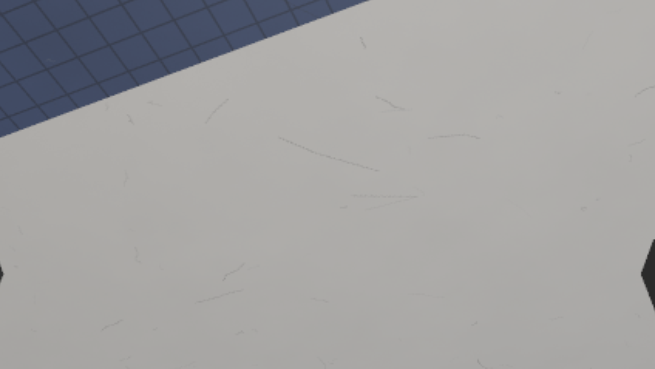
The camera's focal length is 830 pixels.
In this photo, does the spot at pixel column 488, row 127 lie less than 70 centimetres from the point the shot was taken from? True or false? true
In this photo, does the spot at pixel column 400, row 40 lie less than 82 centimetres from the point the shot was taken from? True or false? true
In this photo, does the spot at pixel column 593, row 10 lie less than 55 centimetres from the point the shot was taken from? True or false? true
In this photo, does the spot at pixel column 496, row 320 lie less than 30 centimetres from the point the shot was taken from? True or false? false
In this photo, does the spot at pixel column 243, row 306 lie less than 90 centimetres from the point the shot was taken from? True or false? true
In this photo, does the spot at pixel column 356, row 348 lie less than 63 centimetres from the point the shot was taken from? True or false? true
